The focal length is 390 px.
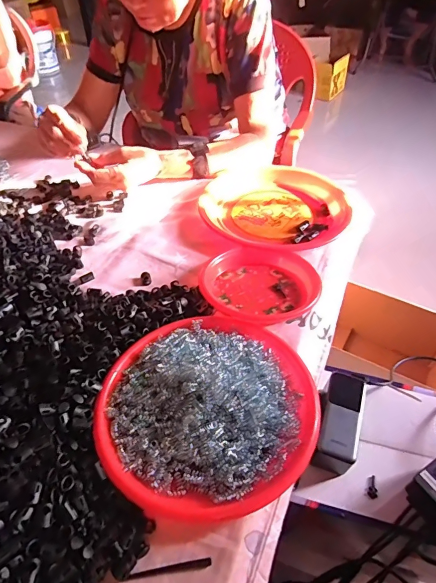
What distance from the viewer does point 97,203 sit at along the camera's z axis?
71.8 cm

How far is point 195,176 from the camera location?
77.2 centimetres

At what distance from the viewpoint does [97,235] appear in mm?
656

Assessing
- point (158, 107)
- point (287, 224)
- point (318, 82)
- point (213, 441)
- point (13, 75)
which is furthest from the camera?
point (318, 82)

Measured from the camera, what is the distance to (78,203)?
0.72 metres

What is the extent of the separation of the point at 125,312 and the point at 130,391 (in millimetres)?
115

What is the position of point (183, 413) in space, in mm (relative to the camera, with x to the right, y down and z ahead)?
(-35, 124, 401)

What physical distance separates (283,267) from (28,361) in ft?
1.17

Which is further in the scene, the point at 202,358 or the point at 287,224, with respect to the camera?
the point at 287,224

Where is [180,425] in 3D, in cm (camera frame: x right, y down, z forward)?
(-3.7, 13.5, 39.5)

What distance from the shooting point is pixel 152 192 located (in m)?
0.75

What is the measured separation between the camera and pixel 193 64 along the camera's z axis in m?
0.81

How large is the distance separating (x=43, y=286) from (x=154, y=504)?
31.6 cm

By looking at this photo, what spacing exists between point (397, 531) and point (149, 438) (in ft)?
1.09

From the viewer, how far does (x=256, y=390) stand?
0.42 metres

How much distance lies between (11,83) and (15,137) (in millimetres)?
384

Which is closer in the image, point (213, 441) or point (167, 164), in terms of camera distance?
point (213, 441)

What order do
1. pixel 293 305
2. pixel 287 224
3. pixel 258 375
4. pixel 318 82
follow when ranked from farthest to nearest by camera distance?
1. pixel 318 82
2. pixel 287 224
3. pixel 293 305
4. pixel 258 375

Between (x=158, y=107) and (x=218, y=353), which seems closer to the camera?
(x=218, y=353)

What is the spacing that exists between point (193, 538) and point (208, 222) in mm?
449

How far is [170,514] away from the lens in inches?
13.69

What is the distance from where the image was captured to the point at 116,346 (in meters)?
0.47

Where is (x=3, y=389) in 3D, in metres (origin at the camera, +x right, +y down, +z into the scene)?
(-0.233, 0.107, 0.440)
